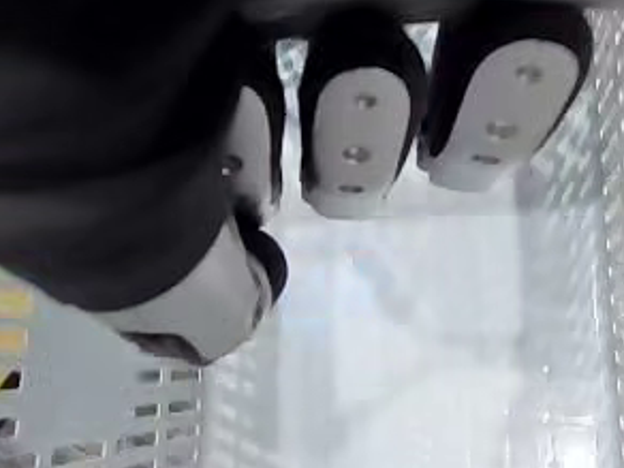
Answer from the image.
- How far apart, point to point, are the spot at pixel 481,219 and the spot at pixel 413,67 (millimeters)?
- 291 mm.
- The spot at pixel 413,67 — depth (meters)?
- 0.088 m.
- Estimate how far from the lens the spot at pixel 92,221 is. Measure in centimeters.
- 5.9 cm.
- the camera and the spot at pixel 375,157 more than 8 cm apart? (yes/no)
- Yes.
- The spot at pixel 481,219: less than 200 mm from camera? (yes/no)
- No.
